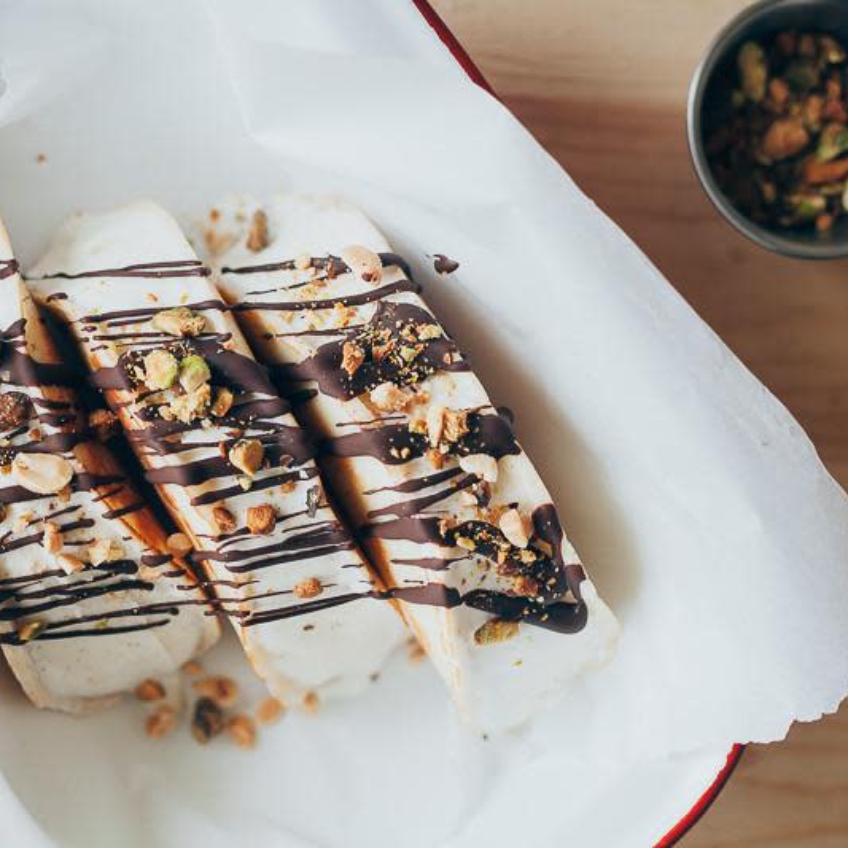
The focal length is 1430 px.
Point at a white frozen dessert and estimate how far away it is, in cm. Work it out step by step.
Location: (417, 452)
Edge pixels: (264, 204), (556, 696)
Span in pixels = √((556 - 264)² + (696 - 204)²) = 572 px
Real span ≈ 16.0 cm
Depth = focal length · real span / span in pixels = 1430 · 16.0 / 572 = 40.0 cm
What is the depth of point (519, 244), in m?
0.396
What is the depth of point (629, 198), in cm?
45.1
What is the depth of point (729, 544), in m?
0.391
